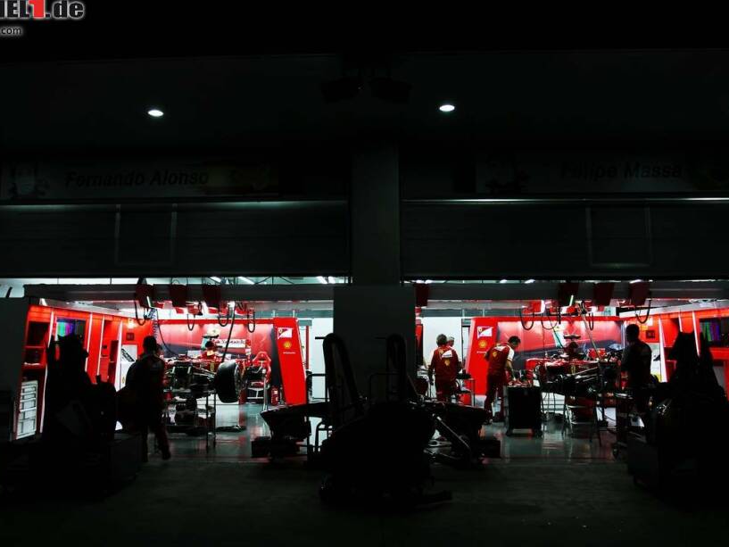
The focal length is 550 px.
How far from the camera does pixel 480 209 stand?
823 centimetres

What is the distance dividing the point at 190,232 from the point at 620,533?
6.76 metres

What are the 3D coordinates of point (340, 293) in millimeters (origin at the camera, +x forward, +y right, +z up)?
(7438, -331, -265)

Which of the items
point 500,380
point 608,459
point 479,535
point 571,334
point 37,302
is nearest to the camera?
point 479,535

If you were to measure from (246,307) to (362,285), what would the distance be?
13.6ft

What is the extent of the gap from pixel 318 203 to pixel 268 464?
3.80 m

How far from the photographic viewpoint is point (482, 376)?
45.7 ft

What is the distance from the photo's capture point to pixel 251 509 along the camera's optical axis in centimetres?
517

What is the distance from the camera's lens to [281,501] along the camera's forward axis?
540 centimetres

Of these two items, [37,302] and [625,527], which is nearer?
[625,527]

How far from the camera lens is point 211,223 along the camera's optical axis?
8389mm

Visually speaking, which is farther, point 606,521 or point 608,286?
point 608,286

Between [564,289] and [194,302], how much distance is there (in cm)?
607

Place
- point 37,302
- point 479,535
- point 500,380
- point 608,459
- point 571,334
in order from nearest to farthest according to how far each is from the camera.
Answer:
point 479,535 → point 608,459 → point 37,302 → point 500,380 → point 571,334

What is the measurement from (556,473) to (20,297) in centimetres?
849

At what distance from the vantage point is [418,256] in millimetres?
8142

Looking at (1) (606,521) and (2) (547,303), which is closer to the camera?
(1) (606,521)

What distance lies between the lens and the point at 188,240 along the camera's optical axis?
8393 millimetres

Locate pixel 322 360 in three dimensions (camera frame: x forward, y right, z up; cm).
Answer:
(1483, -114, -237)

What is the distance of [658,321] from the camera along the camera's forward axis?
1184 cm

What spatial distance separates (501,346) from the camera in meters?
10.8

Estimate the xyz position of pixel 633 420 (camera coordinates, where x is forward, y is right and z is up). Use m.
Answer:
(9.83, 4.80, -2.63)

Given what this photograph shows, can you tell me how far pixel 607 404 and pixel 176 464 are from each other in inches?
297
